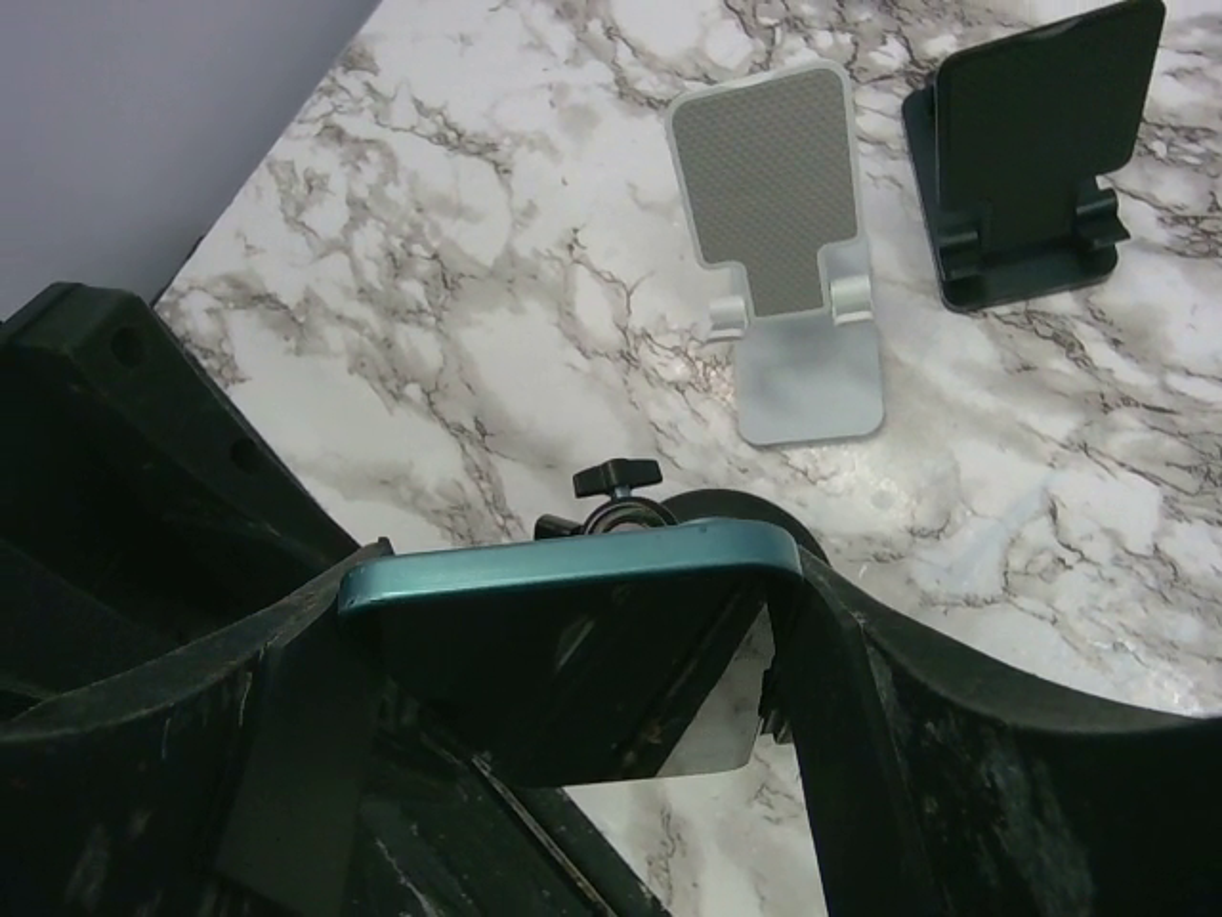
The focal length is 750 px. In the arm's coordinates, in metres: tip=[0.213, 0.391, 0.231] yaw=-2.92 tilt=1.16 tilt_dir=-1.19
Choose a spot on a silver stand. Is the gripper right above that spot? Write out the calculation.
Silver stand: pixel (793, 268)
Going straight down, the gripper lands at: (585, 561)
Error right in the picture ≈ 0.032 m
Error up in the picture ≈ 0.130 m
Picture right, in the arm's axes = (cos(yaw), sin(yaw)) = (cos(-2.92), sin(-2.92)) = (-0.976, -0.220)
Picture up, in the arm's axes = (-sin(yaw), cos(yaw)) = (0.220, -0.976)
Move = error right × picture right + error up × picture up = 0.032 × (-0.976, -0.220) + 0.130 × (0.220, -0.976) = (-0.003, -0.134) m
Goal = tip + move = (0.213, 0.391) + (-0.003, -0.134) = (0.210, 0.257) m
Distance to move = √((-0.003)² + (-0.134)²) = 0.134 m
Lined up (within 0.02 m)? 0.134 ≥ 0.02, so no
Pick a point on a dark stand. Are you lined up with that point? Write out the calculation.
Dark stand: pixel (1028, 163)
Going straight down, the gripper lands at: (585, 561)
Error right in the picture ≈ 0.122 m
Error up in the picture ≈ 0.162 m
Picture right, in the arm's axes = (cos(yaw), sin(yaw)) = (cos(-2.92), sin(-2.92)) = (-0.976, -0.220)
Picture up, in the arm's axes = (-sin(yaw), cos(yaw)) = (0.220, -0.976)
Move = error right × picture right + error up × picture up = 0.122 × (-0.976, -0.220) + 0.162 × (0.220, -0.976) = (-0.083, -0.185) m
Goal = tip + move = (0.213, 0.391) + (-0.083, -0.185) = (0.130, 0.206) m
Distance to move = √((-0.083)² + (-0.185)²) = 0.203 m
Lined up (within 0.02 m)? 0.203 ≥ 0.02, so no
